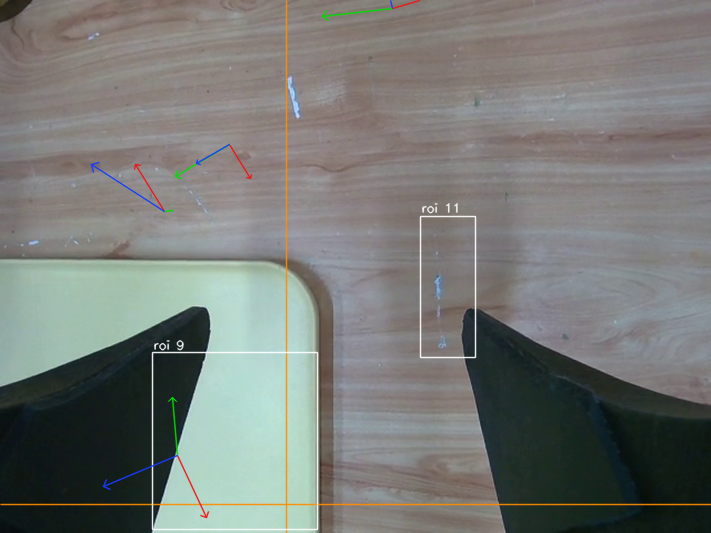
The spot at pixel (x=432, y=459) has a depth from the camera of 247 millimeters.
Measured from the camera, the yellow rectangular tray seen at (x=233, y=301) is 270 millimeters away.
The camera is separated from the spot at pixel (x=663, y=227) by 217 millimeters.
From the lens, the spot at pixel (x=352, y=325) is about 256 millimeters away.
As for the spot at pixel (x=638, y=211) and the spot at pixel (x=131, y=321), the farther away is the spot at pixel (x=131, y=321).
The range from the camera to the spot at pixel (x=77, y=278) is 298 millimeters.
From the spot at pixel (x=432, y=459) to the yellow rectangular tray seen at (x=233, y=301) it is 151 millimeters.
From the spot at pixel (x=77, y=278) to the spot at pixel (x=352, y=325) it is 198 millimeters.
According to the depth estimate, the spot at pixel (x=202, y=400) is 278 millimeters from the camera.
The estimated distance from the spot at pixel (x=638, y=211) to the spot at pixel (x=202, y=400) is 275 millimeters.
